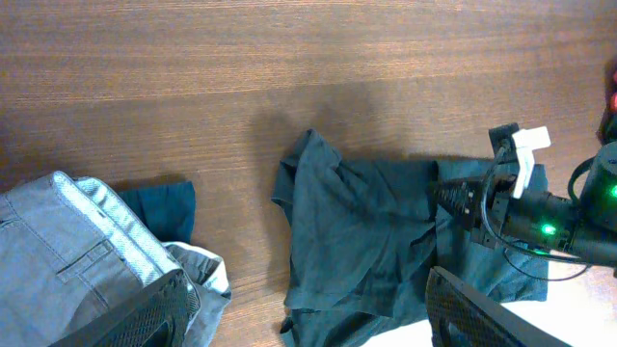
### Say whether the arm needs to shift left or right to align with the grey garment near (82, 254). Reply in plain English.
Relative to the end effector, the grey garment near (82, 254) falls on the left.

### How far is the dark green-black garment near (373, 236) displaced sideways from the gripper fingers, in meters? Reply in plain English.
Lining my fingers up with the dark green-black garment near (373, 236) takes a sideways move of 0.086 meters right.

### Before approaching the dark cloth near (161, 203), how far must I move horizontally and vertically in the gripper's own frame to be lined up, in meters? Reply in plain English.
To center the dark cloth near (161, 203) on the tool axis, the gripper moves 0.171 meters left and 0.118 meters down.

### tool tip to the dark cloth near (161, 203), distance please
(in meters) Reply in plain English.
The Euclidean distance from the gripper fingertips to the dark cloth near (161, 203) is 0.316 meters.

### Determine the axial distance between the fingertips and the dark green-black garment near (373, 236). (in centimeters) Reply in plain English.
To be level with the dark green-black garment near (373, 236), the gripper must still advance 27.2 centimeters.

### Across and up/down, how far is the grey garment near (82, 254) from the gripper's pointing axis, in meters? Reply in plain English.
To center the grey garment near (82, 254) on the tool axis, the gripper moves 0.206 meters left and 0.117 meters down.

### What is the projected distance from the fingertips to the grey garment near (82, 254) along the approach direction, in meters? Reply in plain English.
To be level with the grey garment near (82, 254), the gripper must still advance 0.149 meters.

